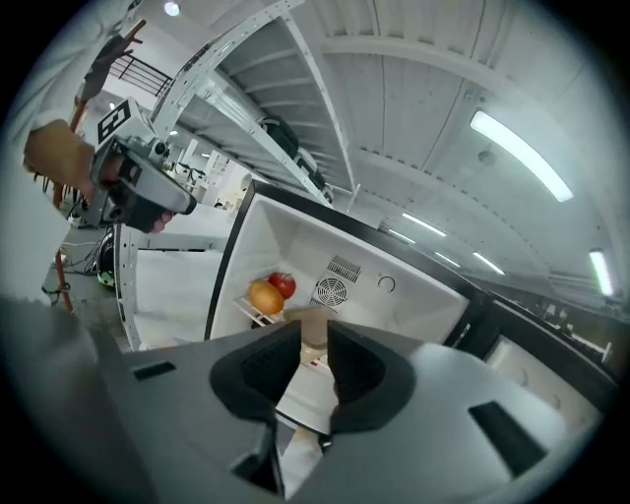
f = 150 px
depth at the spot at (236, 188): 391.5 cm.
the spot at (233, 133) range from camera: 45.1 cm.
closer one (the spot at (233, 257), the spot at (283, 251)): The spot at (233, 257).
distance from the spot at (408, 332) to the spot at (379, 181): 371.9 cm.
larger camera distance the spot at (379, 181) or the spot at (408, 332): The spot at (379, 181).
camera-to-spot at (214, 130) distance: 49.0 cm.
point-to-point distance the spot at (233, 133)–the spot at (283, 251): 51.1 cm.
